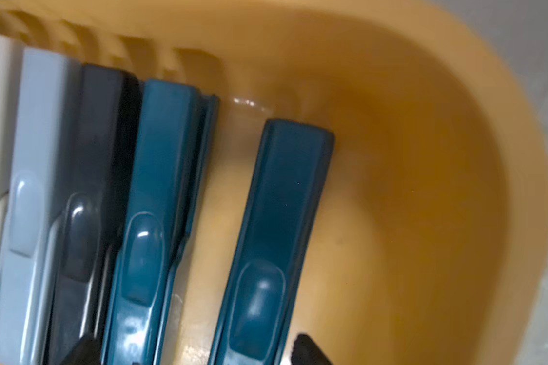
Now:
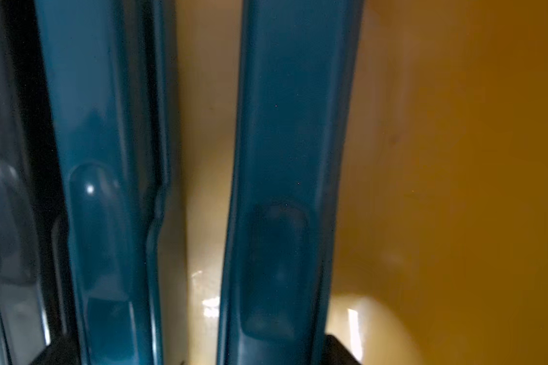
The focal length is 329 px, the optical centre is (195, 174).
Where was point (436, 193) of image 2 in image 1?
[360, 285]
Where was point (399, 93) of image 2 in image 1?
[345, 214]
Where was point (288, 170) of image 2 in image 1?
[264, 249]
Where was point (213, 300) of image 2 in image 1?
[197, 326]
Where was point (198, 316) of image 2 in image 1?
[183, 336]
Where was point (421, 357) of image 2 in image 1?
out of view
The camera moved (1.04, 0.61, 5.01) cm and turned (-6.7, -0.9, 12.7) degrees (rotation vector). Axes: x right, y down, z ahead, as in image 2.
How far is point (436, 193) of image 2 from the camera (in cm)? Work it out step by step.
Match in image 1: (360, 285)
Lens distortion: small, but non-square pixels can throw off triangulation
Depth by eye ≈ 9.8 cm
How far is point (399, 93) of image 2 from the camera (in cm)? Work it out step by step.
Match in image 1: (345, 214)
Lens distortion: small, but non-square pixels can throw off triangulation
Depth by eye ≈ 9.4 cm
